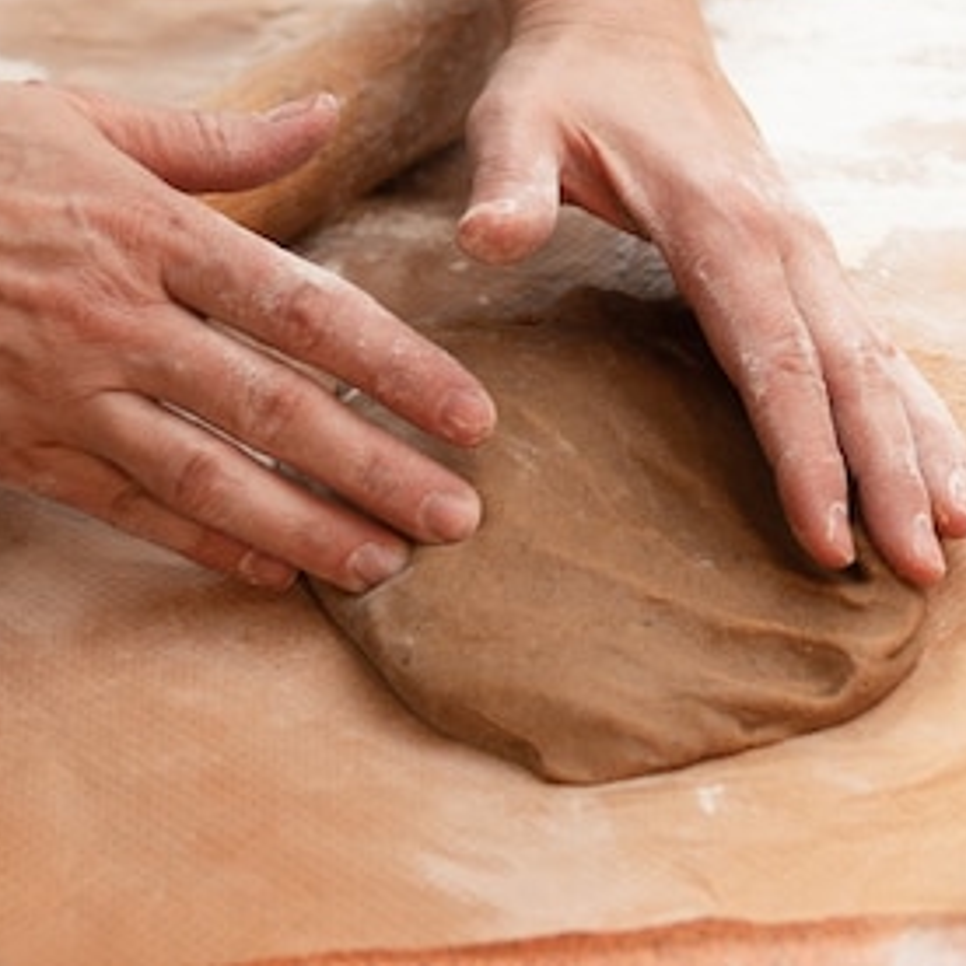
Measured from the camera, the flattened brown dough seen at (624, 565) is 68.1 centimetres away.
